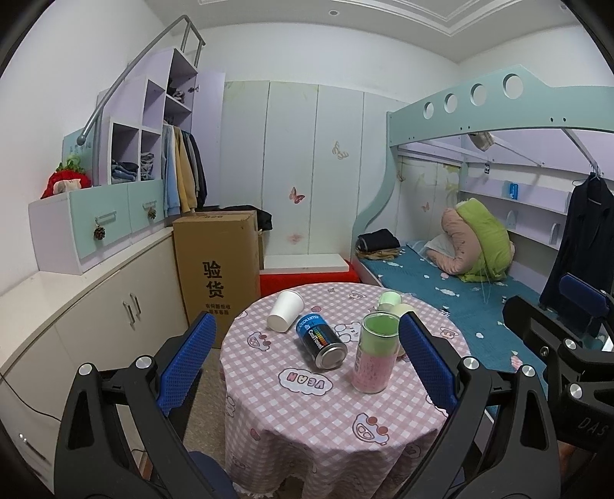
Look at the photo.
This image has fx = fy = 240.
<question>At which pixel can you see a round table, and how far away, in centimeters? Return JSON.</question>
<answer>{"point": [307, 422], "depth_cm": 28}</answer>
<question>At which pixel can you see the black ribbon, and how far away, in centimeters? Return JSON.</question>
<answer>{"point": null, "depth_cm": null}</answer>
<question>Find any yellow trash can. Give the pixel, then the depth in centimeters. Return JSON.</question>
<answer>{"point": null, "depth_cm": null}</answer>
<question>Give a pixel on a blue can, and its distance along the optical axis in centimeters. Return JSON.</question>
<answer>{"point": [320, 341], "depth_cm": 39}</answer>
<question>Is there a white paper cup in view? Return JSON.</question>
<answer>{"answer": true}</answer>
<question>Where in the image can you see the cardboard box? Return JSON.</question>
<answer>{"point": [218, 264]}</answer>
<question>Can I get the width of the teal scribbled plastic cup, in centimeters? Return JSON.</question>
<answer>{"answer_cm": null}</answer>
